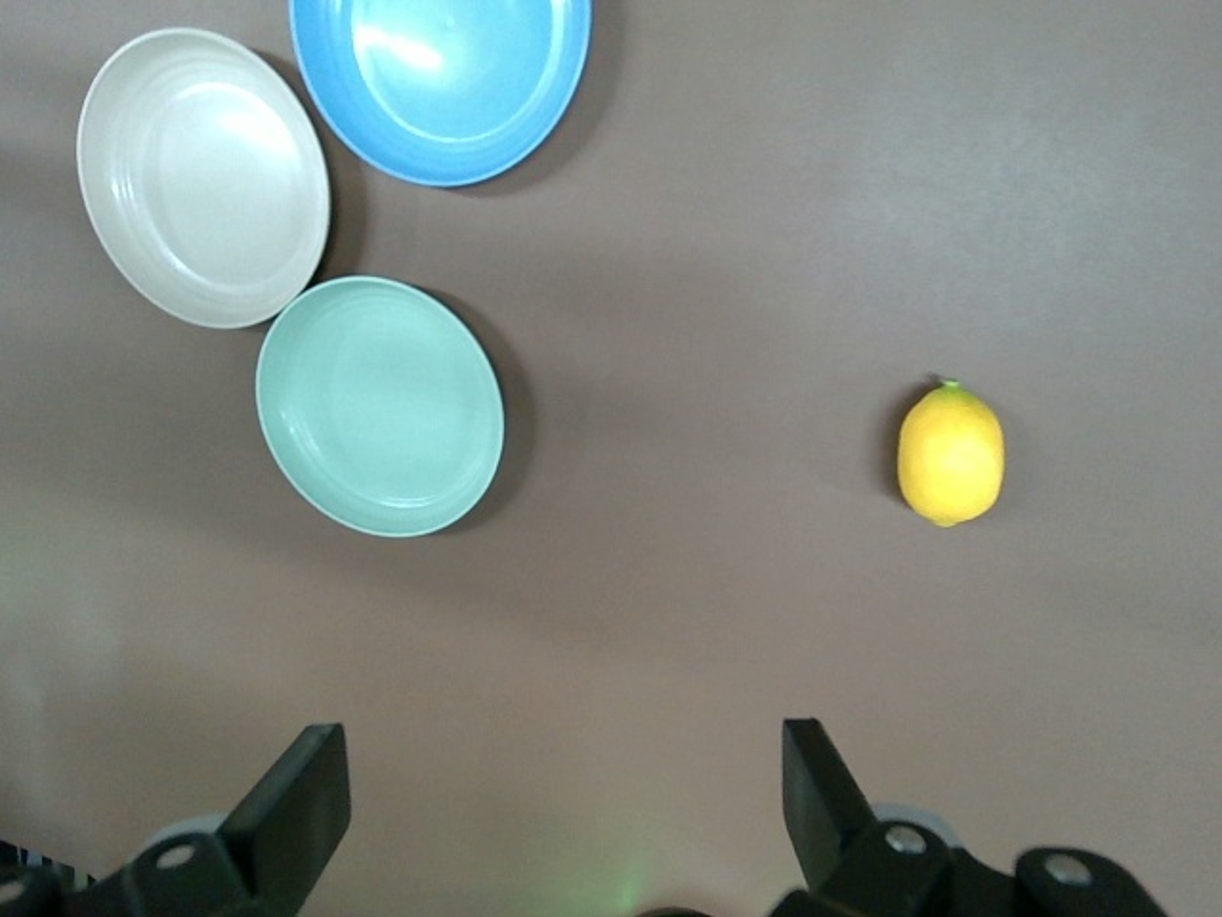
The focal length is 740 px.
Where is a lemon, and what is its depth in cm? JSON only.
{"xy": [951, 447], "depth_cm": 44.0}
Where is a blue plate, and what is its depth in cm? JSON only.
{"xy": [443, 90], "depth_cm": 48.3}
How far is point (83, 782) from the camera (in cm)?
78.3
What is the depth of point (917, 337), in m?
0.478
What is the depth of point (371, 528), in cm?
58.1
